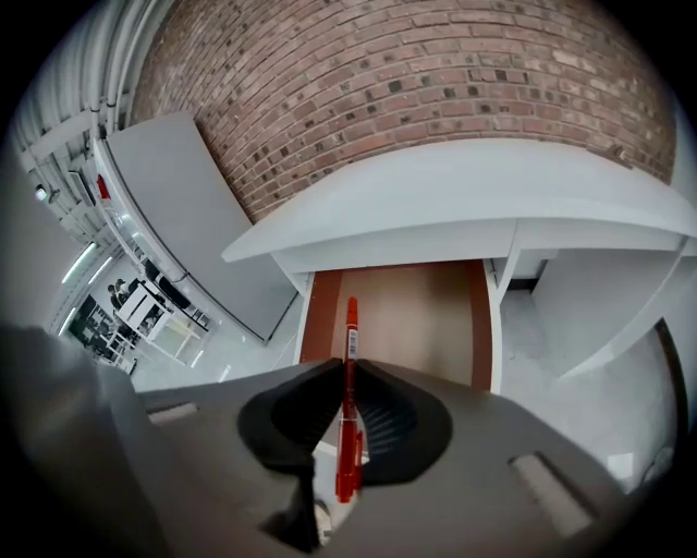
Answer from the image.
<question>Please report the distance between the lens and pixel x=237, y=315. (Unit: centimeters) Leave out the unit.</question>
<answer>85.2</answer>
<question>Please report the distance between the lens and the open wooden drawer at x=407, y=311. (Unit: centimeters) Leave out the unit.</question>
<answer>30.1</answer>
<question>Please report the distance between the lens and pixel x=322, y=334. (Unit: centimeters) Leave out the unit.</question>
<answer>30.5</answer>
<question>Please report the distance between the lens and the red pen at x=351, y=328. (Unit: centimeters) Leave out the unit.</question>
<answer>12.1</answer>
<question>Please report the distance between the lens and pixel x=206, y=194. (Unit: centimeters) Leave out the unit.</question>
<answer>67.3</answer>
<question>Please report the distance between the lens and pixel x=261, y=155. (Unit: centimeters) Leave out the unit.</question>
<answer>67.4</answer>
